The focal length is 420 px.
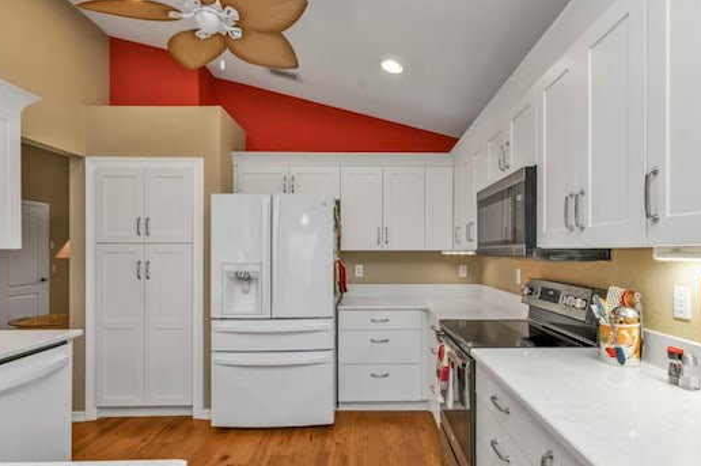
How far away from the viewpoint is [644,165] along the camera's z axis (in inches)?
43.2

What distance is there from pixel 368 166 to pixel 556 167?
225cm

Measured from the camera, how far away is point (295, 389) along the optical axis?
3106 mm

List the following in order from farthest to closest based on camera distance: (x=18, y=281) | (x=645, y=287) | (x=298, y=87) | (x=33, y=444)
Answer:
(x=18, y=281) → (x=298, y=87) → (x=33, y=444) → (x=645, y=287)

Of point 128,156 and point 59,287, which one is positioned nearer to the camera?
point 128,156

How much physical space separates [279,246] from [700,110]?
262 centimetres

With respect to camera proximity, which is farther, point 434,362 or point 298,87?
point 298,87

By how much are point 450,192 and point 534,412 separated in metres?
2.75

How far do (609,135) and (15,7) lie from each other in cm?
354

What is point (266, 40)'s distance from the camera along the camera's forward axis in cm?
208

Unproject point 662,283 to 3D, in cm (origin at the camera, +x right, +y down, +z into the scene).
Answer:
(117, 19, 149)

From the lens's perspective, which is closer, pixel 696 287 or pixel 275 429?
pixel 696 287

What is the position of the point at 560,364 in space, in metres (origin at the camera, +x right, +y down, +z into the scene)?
(0.81, 0.50, 1.53)

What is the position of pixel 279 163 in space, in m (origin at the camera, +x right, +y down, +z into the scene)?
(-0.62, -0.61, 3.76)

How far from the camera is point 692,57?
3.08 feet

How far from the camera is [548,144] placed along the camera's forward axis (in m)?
1.70

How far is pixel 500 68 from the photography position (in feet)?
8.34

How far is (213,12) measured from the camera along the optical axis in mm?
1873

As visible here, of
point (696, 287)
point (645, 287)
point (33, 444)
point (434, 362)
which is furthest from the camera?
point (434, 362)

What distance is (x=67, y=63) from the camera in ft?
10.9

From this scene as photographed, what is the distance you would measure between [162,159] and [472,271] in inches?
113

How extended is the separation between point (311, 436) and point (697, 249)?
2.69 meters

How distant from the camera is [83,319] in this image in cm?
346
